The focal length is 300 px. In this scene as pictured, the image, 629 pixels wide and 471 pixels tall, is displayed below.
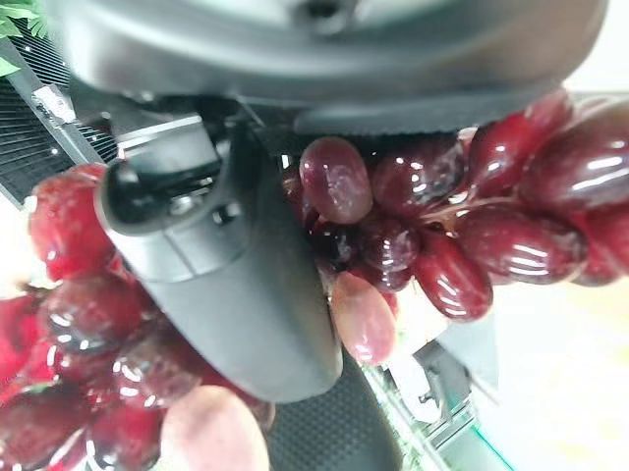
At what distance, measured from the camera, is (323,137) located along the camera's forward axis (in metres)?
0.072

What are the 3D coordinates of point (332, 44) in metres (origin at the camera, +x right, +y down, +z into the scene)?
(0.003, -0.028, 0.042)

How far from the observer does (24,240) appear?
0.076m

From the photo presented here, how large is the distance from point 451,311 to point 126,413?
9.3 cm

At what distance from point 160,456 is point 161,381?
0.90 inches

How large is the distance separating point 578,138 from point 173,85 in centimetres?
8.7

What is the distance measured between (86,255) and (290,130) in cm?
6.1

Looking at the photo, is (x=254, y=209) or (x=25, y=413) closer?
(x=254, y=209)

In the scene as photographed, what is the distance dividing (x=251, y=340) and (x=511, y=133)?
0.081 metres

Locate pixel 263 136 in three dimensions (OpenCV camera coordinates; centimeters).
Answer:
(-1.2, -2.6, 7.1)

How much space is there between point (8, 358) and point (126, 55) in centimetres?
8.5

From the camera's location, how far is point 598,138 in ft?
0.214

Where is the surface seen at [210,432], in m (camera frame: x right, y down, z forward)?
(-0.026, 0.047, 0.073)

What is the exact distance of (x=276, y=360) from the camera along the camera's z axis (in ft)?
0.238

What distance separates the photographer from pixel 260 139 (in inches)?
2.72

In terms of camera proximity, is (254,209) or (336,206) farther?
(336,206)

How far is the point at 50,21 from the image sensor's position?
0.136 ft

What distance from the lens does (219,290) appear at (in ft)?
0.191

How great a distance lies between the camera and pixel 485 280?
3.27 inches

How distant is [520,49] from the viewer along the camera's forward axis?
0.045m

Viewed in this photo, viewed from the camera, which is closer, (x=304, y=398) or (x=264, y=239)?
(x=264, y=239)
